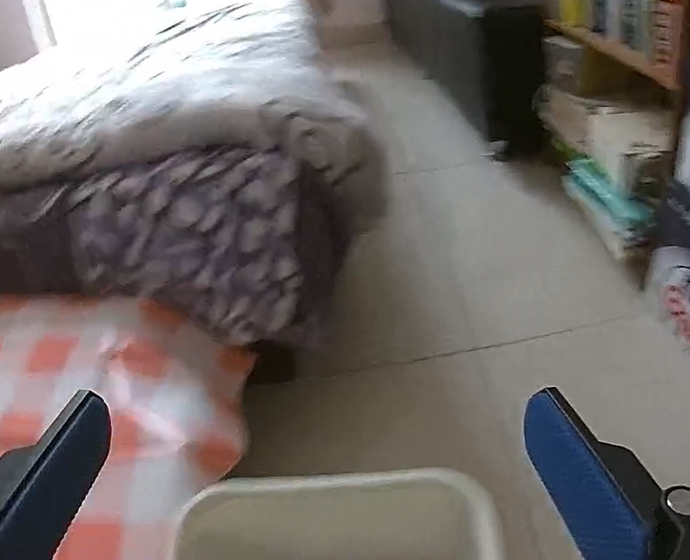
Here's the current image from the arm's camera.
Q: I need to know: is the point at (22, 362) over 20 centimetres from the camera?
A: yes
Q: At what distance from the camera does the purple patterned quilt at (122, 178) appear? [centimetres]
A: 59.5 centimetres
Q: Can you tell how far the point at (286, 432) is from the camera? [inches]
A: 28.1 inches
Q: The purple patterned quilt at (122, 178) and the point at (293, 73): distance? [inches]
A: 12.0 inches
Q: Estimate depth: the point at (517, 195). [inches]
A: 43.5 inches
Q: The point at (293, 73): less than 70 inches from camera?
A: yes
